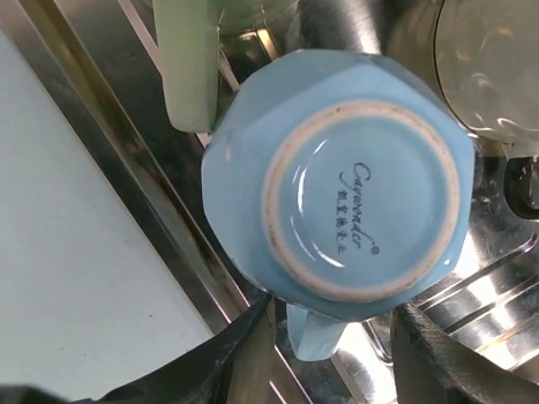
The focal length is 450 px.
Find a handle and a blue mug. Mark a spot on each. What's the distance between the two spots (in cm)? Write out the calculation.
Handle: pixel (186, 9), depth ~ 12.2 cm
Blue mug: pixel (339, 165), depth ~ 10.3 cm
Gap in the image plane ~ 6.3 cm
Depth gap = 12.2 - 10.3 = 1.9 cm
Straight-line distance = sqrt(gap in the image plane**2 + depth gap**2) = sqrt(6.3**2 + 1.9**2) = 6.6 cm
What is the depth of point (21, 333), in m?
0.205
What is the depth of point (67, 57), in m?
0.176
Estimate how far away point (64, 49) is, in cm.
17.6
